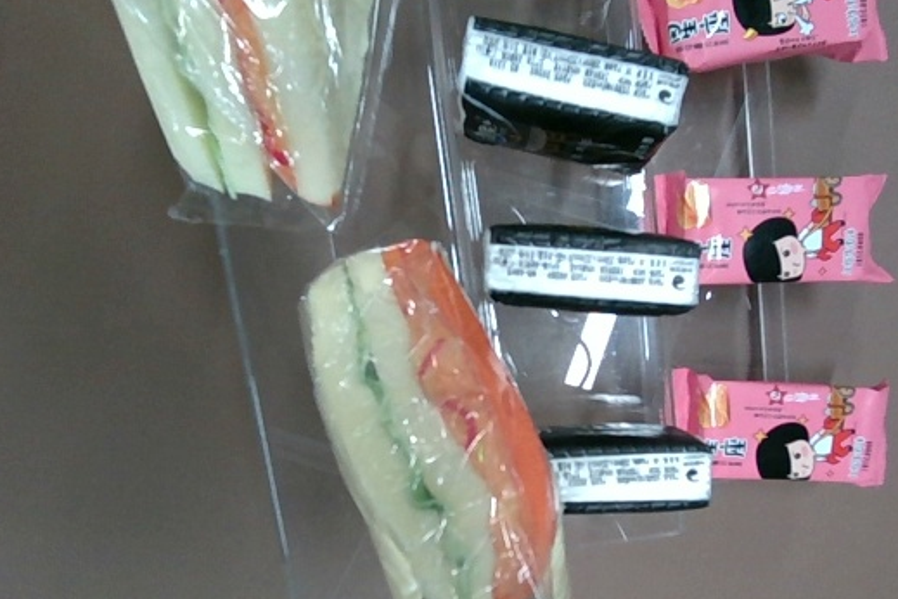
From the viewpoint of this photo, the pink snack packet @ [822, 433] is thirteen inches away.
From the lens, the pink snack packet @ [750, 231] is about twelve inches away.
